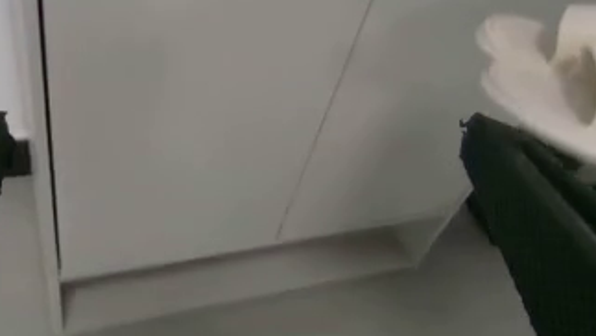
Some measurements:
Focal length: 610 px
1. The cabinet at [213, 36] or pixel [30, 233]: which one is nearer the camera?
cabinet at [213, 36]
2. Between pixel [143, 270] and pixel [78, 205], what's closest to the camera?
pixel [78, 205]
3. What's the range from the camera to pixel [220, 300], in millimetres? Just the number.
774
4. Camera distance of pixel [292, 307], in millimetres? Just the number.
801
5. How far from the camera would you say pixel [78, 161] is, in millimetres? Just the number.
457
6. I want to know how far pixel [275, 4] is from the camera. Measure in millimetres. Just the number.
429
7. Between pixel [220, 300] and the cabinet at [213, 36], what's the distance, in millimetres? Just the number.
440
